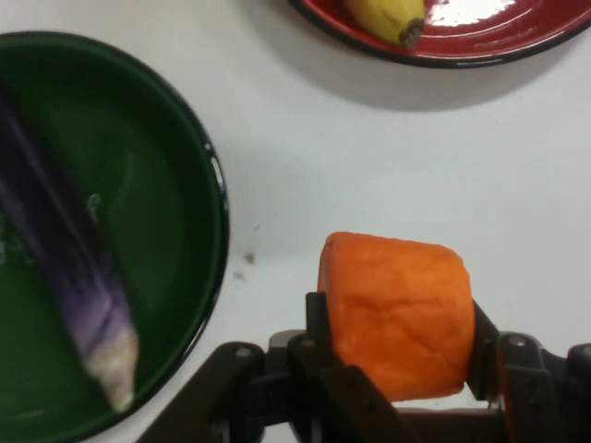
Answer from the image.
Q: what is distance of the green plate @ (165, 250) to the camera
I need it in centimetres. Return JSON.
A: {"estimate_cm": 31.0}
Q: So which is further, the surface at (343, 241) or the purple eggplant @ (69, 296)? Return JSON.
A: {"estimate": "purple eggplant @ (69, 296)"}
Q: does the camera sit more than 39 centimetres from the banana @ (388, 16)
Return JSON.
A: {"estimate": false}
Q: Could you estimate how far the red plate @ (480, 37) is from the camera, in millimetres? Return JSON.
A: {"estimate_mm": 316}
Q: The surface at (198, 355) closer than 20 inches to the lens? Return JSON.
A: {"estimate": true}
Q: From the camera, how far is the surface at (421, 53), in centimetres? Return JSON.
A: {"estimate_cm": 30.0}
